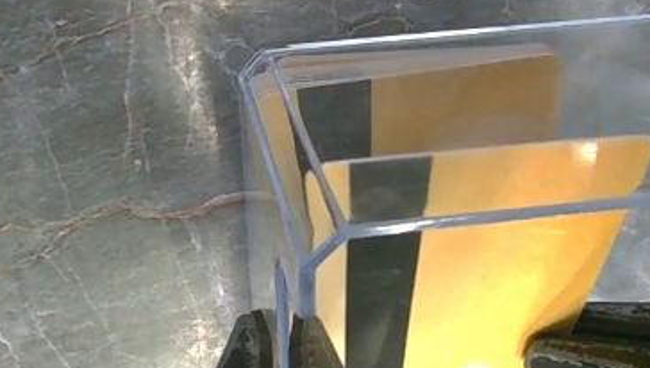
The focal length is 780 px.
[request] Along the viewing direction, how far away is the spot at x=136, y=363? Give it in millimetres. Reply in plain English.
[reply] Looking through the camera, the spot at x=136, y=363 is about 168 mm away.
[request] Can you tell how far the spot at x=195, y=74 is from the camera? Give it in millimetres. Reply in plain English.
[reply] Measured from the camera, the spot at x=195, y=74 is 141 mm away.
[request] Distance between the spot at x=234, y=334 and the spot at x=40, y=102 please
Give it in millimetres. Reply in plain English.
[reply] The spot at x=234, y=334 and the spot at x=40, y=102 are 52 mm apart.
